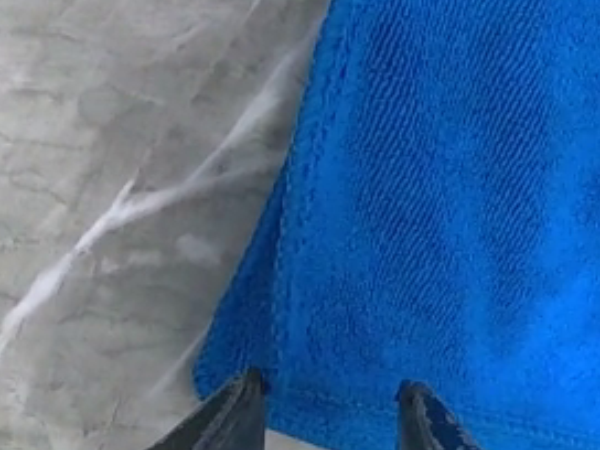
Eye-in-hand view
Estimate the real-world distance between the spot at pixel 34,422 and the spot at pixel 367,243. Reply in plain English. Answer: ~7.1 cm
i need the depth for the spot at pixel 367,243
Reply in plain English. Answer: Estimated at 16.8 cm.
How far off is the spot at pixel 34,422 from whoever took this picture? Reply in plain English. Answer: Looks like 16.3 cm.
